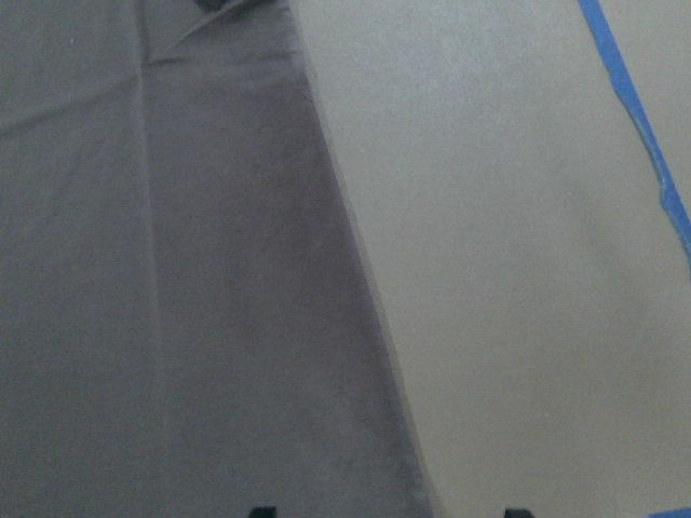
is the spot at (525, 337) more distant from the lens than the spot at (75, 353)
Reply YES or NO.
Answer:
NO
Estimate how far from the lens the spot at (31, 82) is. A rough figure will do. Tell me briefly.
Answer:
Depth: 14 inches.
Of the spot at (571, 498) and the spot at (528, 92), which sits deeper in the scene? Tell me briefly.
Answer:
The spot at (528, 92) is more distant.
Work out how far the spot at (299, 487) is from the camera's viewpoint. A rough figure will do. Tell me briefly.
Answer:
10 inches, roughly.
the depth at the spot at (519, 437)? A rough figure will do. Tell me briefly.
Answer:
About 10 inches.
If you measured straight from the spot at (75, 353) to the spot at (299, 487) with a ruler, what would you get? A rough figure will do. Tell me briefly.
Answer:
My estimate is 6 inches.
